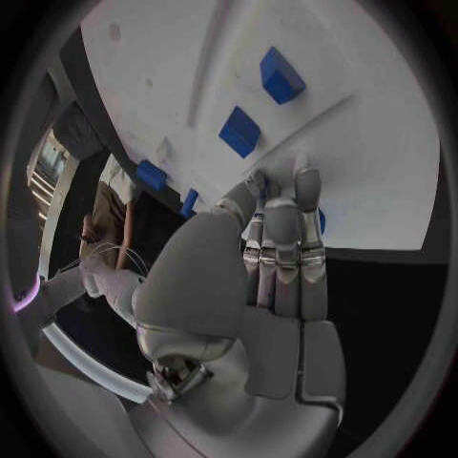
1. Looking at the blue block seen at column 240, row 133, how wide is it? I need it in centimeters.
2.0 cm
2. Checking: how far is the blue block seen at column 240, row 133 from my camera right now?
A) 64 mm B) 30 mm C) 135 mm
A
